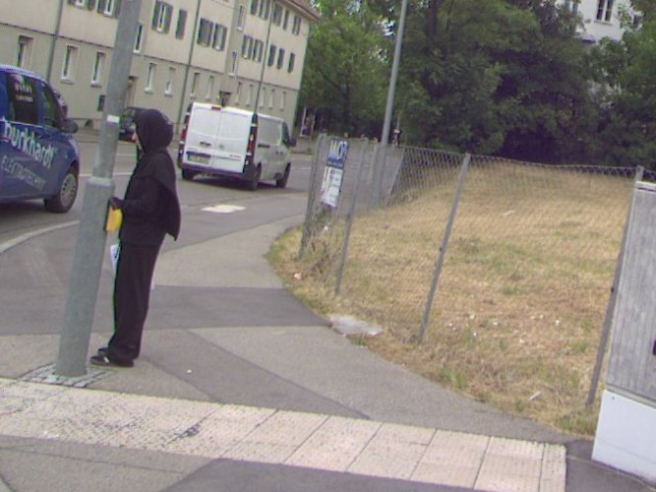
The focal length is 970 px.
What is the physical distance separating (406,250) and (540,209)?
34.3 feet

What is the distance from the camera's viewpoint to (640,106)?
32.4m

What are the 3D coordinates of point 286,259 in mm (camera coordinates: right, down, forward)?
(-454, 150, 12131)

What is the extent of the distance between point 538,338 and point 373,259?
13.0ft

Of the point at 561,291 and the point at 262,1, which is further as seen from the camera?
the point at 262,1

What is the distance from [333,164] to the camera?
1085cm

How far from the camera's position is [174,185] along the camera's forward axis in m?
6.29

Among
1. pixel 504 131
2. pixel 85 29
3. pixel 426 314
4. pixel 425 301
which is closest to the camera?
pixel 426 314

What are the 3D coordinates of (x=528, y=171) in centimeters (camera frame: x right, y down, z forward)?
(595, -209, 2829)

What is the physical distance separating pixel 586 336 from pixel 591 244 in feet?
20.3

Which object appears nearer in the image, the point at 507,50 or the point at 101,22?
the point at 507,50

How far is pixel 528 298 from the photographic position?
9527 millimetres

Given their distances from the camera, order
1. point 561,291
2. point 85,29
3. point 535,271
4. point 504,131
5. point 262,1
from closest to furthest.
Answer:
point 561,291 → point 535,271 → point 504,131 → point 85,29 → point 262,1

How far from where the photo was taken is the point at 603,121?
34161mm

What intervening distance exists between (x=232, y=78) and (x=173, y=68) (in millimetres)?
10436

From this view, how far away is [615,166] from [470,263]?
22.2 m

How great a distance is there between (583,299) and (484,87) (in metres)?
17.9

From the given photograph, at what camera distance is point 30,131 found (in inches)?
505

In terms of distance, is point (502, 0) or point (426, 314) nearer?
point (426, 314)

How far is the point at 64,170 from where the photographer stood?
14.6 metres

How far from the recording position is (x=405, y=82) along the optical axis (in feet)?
87.2

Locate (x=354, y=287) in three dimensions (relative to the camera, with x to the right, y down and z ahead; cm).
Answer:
(29, 40, 991)

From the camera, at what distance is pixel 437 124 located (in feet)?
90.1
